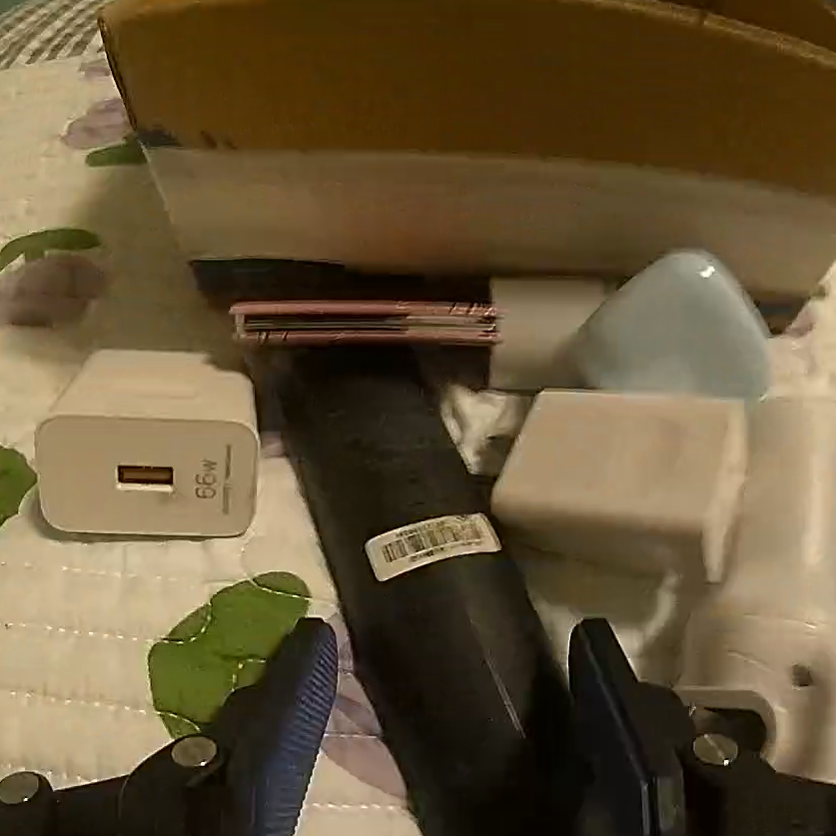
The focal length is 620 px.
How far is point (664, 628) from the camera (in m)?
0.13
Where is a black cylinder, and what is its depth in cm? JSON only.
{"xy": [458, 671], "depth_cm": 11.2}
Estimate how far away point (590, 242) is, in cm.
16.0
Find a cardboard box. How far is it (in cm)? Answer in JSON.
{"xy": [370, 77], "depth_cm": 11.6}
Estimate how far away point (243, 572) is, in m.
0.13
